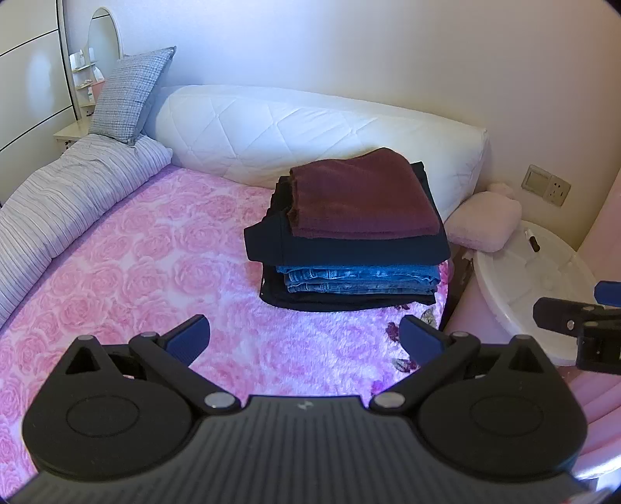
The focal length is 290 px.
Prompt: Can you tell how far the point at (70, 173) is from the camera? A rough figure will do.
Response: 73cm

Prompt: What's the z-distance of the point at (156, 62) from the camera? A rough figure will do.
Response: 77cm

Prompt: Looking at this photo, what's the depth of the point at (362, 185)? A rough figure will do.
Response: 52cm

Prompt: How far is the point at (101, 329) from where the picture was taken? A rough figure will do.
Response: 51cm

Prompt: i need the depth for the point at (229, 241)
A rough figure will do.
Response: 70cm

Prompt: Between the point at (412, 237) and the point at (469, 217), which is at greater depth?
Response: the point at (469, 217)

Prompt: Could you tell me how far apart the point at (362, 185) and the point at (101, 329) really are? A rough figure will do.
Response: 65cm

